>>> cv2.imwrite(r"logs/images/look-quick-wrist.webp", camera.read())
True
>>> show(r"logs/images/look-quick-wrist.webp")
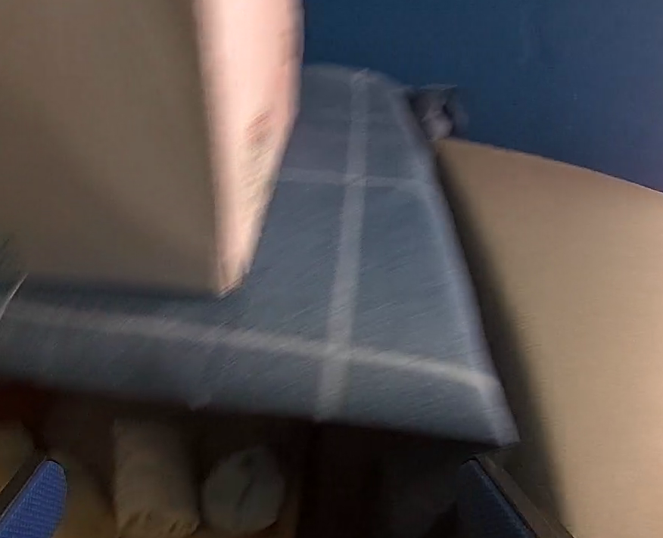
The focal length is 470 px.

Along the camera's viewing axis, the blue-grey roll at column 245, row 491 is 24.0cm out.
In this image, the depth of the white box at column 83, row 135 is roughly 12.2cm.
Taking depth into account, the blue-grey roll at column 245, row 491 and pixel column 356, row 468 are 6.9cm apart.
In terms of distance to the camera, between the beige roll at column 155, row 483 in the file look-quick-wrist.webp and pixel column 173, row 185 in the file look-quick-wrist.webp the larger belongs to the beige roll at column 155, row 483 in the file look-quick-wrist.webp.
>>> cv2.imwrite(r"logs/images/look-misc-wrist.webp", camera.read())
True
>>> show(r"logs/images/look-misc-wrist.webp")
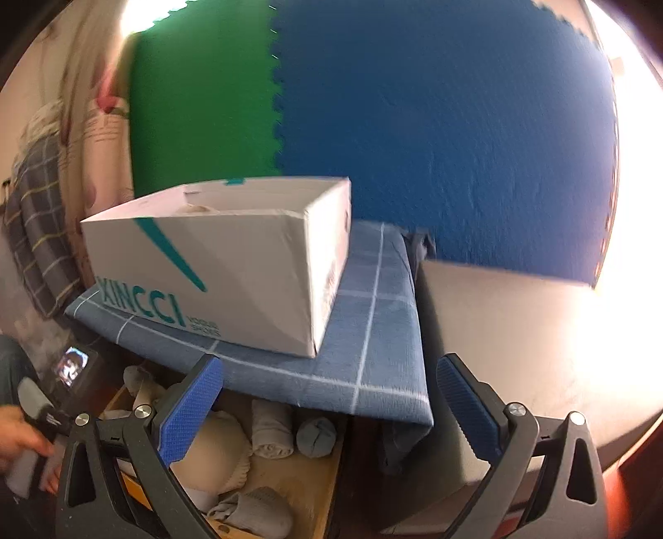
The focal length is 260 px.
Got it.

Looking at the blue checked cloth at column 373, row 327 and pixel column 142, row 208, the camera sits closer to the blue checked cloth at column 373, row 327.
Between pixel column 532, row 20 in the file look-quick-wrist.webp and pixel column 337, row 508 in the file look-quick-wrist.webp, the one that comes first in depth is pixel column 337, row 508 in the file look-quick-wrist.webp.
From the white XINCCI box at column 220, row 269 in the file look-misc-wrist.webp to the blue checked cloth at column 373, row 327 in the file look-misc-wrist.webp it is 14.3cm.
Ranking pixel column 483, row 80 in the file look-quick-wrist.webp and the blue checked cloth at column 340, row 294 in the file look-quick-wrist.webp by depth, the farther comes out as pixel column 483, row 80 in the file look-quick-wrist.webp.
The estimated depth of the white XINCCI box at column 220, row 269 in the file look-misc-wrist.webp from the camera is 16.8cm.
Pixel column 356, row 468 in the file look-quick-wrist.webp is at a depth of 26.3cm.
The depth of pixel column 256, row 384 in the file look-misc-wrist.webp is 17.8cm.
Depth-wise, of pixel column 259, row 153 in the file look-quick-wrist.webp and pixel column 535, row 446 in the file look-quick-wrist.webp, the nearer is pixel column 535, row 446 in the file look-quick-wrist.webp.
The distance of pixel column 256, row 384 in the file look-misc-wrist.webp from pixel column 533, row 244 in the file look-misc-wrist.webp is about 69.7cm.
